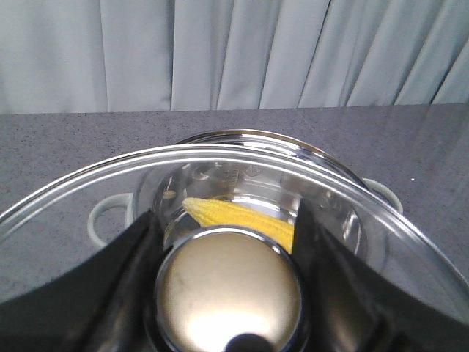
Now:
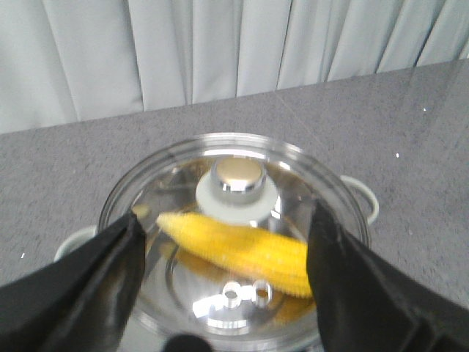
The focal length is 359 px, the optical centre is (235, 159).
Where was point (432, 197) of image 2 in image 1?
[446, 221]
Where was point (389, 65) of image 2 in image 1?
[406, 99]
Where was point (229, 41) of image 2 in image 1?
[260, 54]
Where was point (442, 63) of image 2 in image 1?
[458, 104]
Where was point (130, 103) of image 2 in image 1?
[159, 101]
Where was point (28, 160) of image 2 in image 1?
[57, 140]
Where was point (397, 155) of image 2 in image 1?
[413, 179]
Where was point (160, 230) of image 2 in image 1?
[186, 212]
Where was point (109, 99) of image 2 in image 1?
[140, 94]
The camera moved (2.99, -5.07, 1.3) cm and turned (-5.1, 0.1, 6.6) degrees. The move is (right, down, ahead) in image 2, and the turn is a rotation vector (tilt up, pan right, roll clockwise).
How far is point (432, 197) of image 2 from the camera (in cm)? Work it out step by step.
Same point in image 1: (446, 221)
Lens distortion: small
With the camera's turn undone = (446, 221) rotated by (5.1, -0.1, -6.6) degrees = (447, 164)
Parallax in y = 164 - 197 = -33 px
Pixels from centre = 164 - 159 = 5 px
Depth = (focal length * move down - pixels from centre * move ahead) / parallax = (359 * (-5.07) - 5 * 1.3) / (-33) = (-1820.13 - 6.5) / (-33) = -1826.63 / (-33) = 55.4 cm
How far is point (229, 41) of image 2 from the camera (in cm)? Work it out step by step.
Same point in image 1: (260, 54)
Lens distortion: small
With the camera's turn undone = (260, 54) rotated by (5.1, -0.1, -6.6) degrees = (246, 16)
Parallax in y = 16 - 41 = -25 px
Pixels from centre = 16 - 159 = -143 px
Depth = (focal length * move down - pixels from centre * move ahead) / parallax = (359 * (-5.07) - (-143) * 1.3) / (-25) = (-1820.13 - (-185.9)) / (-25) = -1634.23 / (-25) = 65.4 cm
